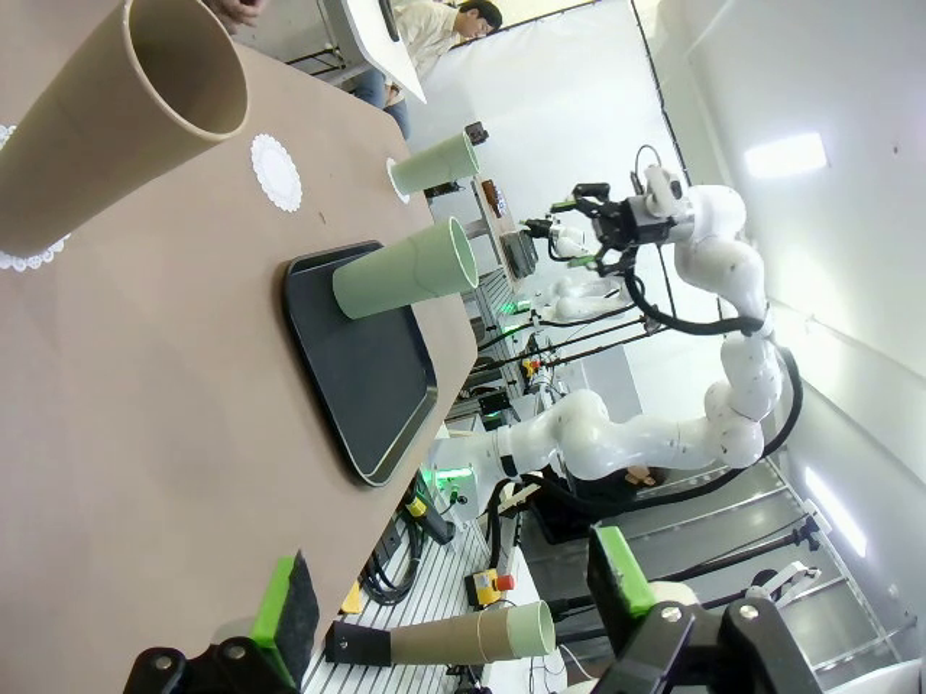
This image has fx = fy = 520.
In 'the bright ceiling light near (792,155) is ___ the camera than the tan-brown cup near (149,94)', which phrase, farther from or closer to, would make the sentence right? farther from
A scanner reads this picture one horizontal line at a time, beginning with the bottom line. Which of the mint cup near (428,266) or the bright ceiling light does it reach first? the mint cup
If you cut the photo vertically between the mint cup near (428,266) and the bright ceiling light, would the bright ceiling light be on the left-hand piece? no
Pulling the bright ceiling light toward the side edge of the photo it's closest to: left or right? right
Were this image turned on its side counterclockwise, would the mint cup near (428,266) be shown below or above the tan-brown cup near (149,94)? above
